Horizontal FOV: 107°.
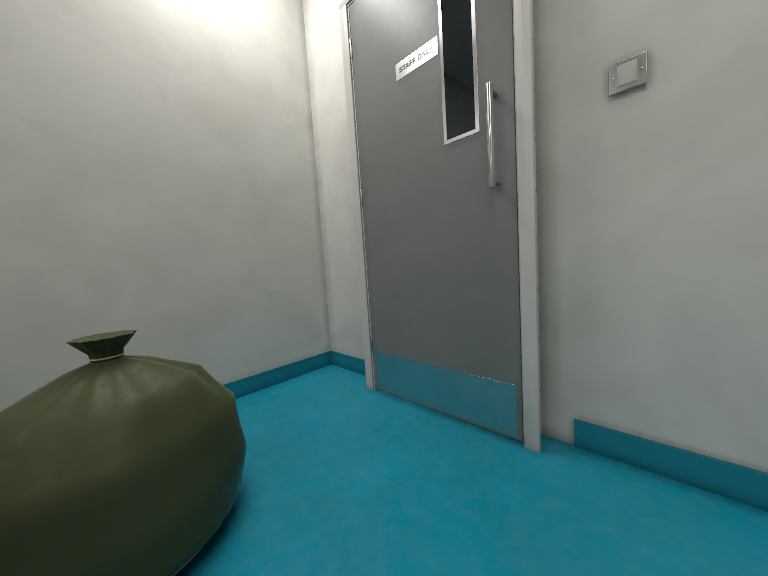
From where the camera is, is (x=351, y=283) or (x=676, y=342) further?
(x=351, y=283)

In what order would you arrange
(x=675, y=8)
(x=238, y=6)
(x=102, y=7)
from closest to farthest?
1. (x=675, y=8)
2. (x=102, y=7)
3. (x=238, y=6)

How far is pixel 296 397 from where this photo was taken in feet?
5.092

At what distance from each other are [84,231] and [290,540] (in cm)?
139.4

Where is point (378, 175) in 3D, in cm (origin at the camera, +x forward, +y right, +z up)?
(140.8, -2.7, 55.7)

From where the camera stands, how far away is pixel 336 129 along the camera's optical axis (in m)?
1.754

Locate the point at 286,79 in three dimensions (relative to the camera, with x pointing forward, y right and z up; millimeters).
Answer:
(1783, -612, 1308)

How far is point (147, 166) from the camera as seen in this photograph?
4.287 feet

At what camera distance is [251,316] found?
1.647 metres

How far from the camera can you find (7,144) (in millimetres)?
1027

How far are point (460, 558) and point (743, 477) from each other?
784 mm

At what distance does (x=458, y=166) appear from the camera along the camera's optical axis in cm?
110.9

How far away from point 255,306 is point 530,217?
1472mm

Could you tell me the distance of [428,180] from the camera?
3.972 feet

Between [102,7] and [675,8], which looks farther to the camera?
[102,7]

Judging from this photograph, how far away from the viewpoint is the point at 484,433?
1.126 meters

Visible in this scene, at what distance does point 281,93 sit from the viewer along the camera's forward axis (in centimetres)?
176.1

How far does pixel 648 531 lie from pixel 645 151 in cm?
100.3

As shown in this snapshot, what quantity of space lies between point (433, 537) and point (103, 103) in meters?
1.984

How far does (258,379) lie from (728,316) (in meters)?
1.938

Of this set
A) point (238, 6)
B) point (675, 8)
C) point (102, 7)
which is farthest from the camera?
point (238, 6)

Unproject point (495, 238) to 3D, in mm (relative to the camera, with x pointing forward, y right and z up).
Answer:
(1039, 408, 181)

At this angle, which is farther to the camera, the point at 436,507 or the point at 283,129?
the point at 283,129
